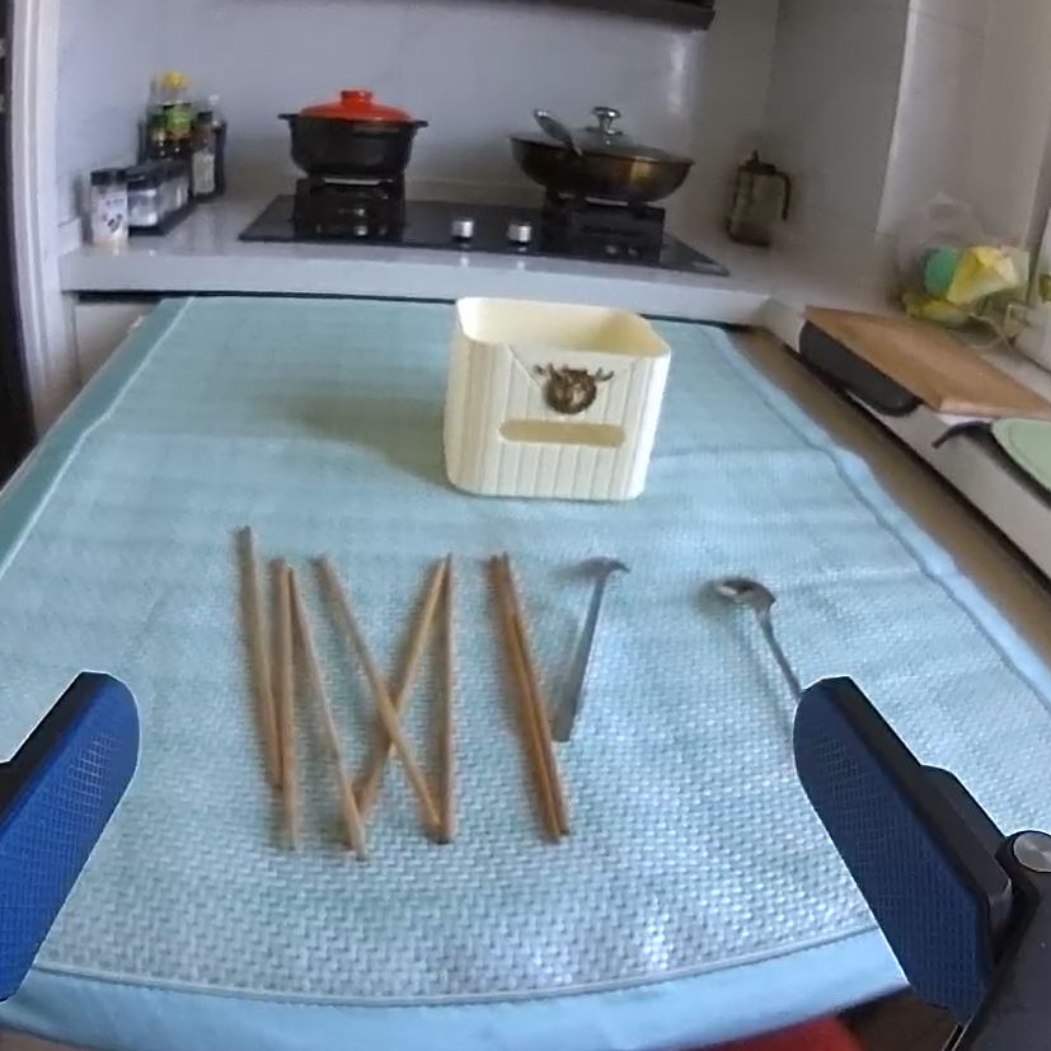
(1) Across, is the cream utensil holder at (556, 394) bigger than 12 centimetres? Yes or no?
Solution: Yes.
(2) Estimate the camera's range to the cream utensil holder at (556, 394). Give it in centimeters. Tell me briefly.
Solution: Estimated at 58.0 centimetres.
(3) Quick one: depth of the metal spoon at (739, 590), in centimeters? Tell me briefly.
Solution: Around 52.8 centimetres.
